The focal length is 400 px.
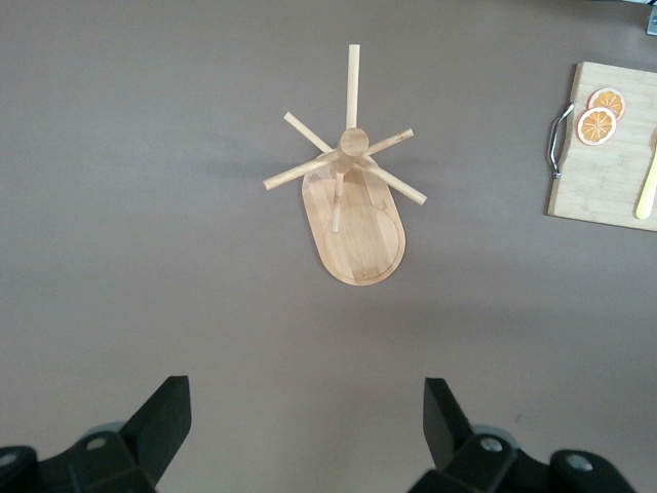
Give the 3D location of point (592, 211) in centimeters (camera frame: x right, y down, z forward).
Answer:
(41.8, -6.4, 63.2)

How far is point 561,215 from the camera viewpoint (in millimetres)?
632

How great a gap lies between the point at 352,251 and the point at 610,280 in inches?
17.34

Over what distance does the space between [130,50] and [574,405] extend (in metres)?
0.924

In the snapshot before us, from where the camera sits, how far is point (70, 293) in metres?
0.627

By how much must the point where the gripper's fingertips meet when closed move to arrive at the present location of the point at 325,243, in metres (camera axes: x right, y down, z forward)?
(0.001, -0.073, 0.461)

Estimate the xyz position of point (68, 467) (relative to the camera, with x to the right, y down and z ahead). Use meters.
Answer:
(-0.068, 0.056, 0.101)

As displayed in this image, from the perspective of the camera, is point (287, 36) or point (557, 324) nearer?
point (287, 36)

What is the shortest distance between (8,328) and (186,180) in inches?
14.64

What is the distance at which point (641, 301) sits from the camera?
0.670m

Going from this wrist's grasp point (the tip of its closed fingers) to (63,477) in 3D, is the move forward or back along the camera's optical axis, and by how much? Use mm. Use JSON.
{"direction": "back", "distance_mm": 63}

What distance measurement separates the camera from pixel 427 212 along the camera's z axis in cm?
63.7

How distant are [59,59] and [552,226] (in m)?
0.809

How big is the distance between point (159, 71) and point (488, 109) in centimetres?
50.9

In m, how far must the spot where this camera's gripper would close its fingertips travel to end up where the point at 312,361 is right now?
0.508

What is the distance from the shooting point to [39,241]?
61.6 centimetres

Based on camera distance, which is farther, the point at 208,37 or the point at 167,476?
the point at 167,476

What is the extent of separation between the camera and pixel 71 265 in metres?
0.622

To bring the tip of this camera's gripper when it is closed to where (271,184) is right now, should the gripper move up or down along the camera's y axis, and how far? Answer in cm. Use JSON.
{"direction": "up", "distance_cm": 12.3}

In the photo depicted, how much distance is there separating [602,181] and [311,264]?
0.481 meters

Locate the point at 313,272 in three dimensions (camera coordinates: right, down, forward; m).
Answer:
(-0.029, 0.035, 0.640)

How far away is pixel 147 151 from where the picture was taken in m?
0.608

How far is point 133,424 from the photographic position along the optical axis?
118 millimetres

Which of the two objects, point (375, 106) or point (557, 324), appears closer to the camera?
point (375, 106)

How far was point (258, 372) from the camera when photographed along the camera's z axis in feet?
2.151
